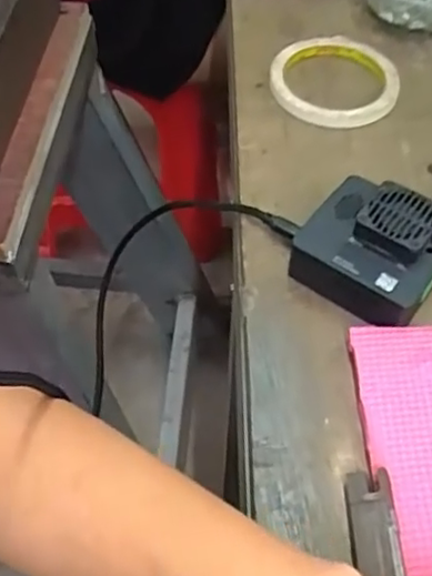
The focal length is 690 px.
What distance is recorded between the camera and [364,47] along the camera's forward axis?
0.537 metres

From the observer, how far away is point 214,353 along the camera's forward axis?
116.3 centimetres

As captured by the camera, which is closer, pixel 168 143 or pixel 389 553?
pixel 389 553

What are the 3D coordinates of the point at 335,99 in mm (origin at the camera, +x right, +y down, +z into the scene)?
(93, -146, 521)

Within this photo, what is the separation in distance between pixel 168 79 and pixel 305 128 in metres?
0.464

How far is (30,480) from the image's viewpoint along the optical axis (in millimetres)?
298

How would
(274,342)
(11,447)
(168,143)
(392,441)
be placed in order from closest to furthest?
(11,447)
(392,441)
(274,342)
(168,143)

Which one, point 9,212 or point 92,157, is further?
point 92,157

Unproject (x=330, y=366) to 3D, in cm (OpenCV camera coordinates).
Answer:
(6.3, 4.3, 38.9)

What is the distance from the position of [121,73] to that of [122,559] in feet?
2.423

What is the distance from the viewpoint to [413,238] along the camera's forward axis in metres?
0.387

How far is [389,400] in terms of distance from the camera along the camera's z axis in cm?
36.8

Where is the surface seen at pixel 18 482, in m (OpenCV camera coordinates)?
(-0.084, 0.082, 0.300)

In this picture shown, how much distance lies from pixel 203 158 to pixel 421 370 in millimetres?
935

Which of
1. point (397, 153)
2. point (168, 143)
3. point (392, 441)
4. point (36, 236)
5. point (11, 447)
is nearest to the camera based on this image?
point (11, 447)

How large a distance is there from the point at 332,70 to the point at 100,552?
39.2cm

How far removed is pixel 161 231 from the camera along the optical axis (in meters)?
0.870

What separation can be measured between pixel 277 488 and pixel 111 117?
48.6 cm

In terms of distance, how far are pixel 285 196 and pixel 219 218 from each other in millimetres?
771

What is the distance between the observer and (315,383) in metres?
0.385

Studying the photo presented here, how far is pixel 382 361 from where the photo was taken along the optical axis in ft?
1.244

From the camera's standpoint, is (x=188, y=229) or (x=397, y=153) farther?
(x=188, y=229)

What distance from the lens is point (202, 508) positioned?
0.293 m
